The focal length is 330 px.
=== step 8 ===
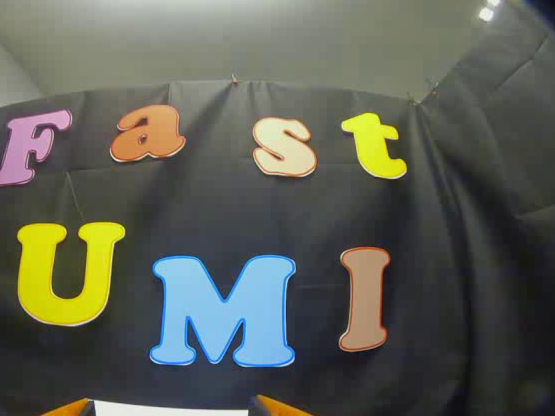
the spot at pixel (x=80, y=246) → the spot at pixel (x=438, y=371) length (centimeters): 107.3
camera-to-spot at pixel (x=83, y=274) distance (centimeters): 68.7
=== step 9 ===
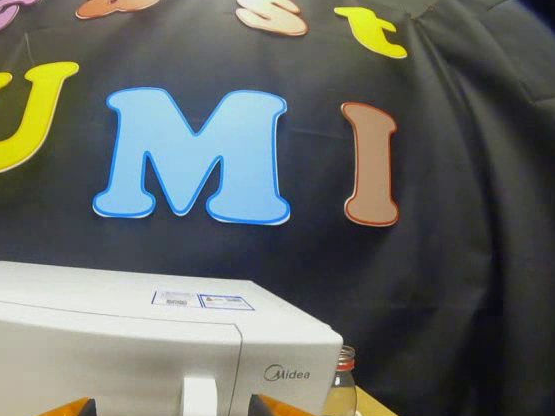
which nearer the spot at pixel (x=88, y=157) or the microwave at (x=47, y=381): microwave at (x=47, y=381)
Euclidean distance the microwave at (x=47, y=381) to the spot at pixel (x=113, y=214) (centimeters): 42.6
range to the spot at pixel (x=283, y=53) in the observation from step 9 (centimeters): 68.9
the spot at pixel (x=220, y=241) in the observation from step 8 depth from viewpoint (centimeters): 78.6
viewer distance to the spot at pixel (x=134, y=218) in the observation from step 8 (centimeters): 78.3
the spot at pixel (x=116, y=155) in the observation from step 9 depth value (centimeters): 53.6
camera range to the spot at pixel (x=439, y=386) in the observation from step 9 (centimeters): 67.0
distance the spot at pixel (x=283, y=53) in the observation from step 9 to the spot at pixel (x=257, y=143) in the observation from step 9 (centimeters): 29.7
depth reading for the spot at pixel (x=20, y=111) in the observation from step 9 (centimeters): 50.7
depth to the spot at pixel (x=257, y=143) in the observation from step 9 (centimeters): 60.7
